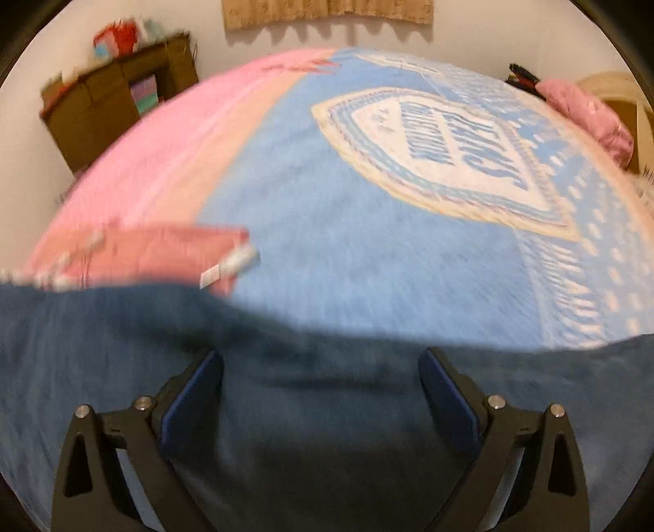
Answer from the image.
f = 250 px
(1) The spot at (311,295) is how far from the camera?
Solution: 12.8 cm from the camera.
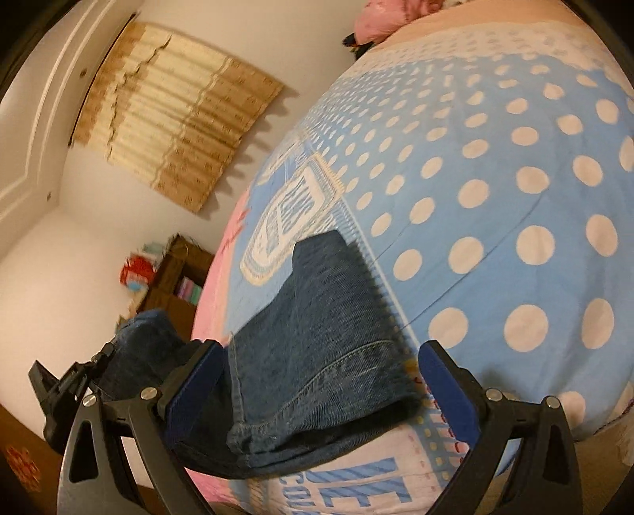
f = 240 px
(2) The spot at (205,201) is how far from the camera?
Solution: 218.1 cm from the camera.
